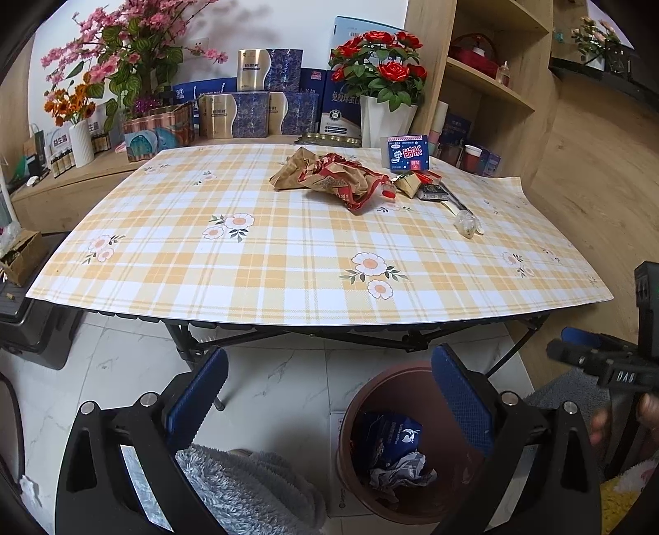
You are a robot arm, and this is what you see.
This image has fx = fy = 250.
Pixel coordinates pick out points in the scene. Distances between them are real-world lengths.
The estimated distance from pixel (453, 294) to pixel (349, 230) is 6 inches.
The estimated distance from pixel (123, 270) to pixel (494, 397) is 13 inches.
The estimated distance from pixel (220, 183) to pixel (115, 338) is 27 inches.
Looking at pixel (453, 294) and pixel (373, 201), what sits nearer the lens is pixel (453, 294).
